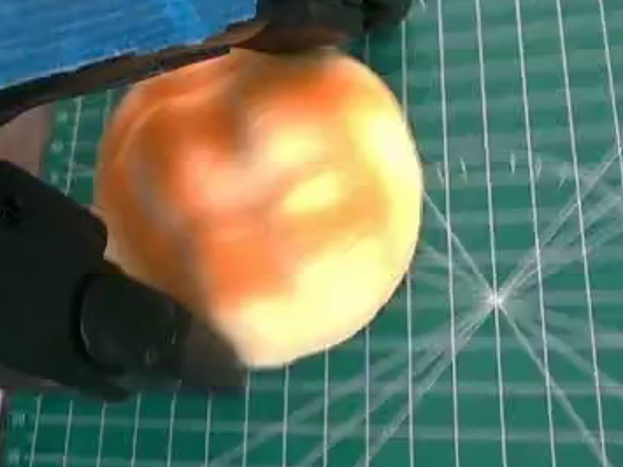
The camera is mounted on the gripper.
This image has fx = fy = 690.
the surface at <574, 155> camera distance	164 millimetres
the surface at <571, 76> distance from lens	169 millimetres
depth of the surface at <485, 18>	180 millimetres
